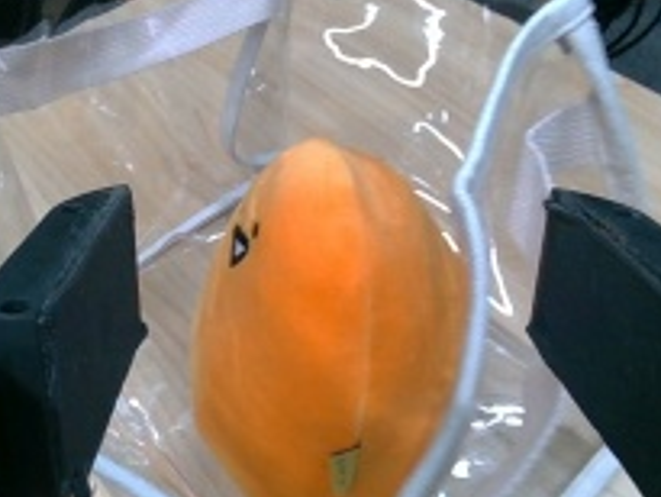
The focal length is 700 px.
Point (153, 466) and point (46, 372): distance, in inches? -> about 10.7 in
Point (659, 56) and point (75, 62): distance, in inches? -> about 57.6 in
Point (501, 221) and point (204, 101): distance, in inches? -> about 9.5 in
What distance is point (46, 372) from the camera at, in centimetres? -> about 7.0 cm
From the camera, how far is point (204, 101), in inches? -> about 16.2 in
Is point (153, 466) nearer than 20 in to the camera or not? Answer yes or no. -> yes
